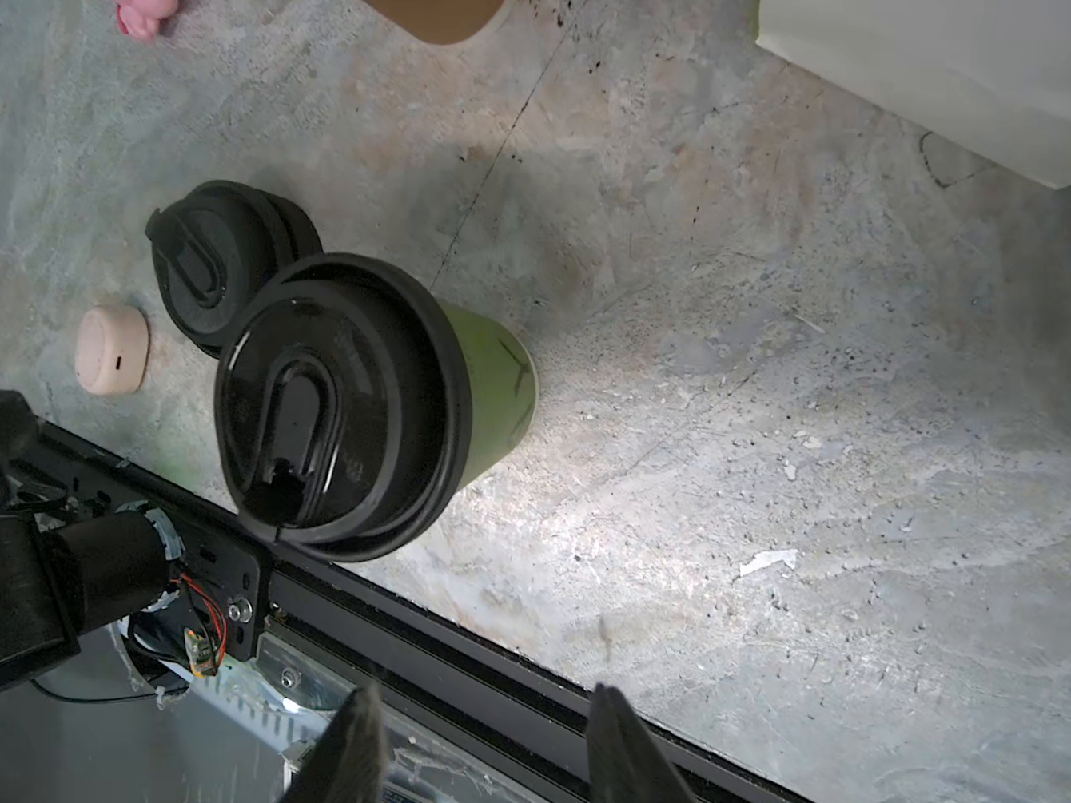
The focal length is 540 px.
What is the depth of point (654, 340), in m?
0.228
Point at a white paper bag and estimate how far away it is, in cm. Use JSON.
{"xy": [1048, 49], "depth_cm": 11.8}
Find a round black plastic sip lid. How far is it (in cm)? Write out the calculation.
Pixel: (340, 382)
Endpoints: (342, 254), (342, 560)
Size in pixels = 560 − 254 = 306 px
Actual size ≈ 8.6 cm
Distance = focal length × actual size / size in pixels = 540 × 8.6 / 306 = 15.2 cm
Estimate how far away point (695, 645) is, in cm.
23.1
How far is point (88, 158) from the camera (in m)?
0.382
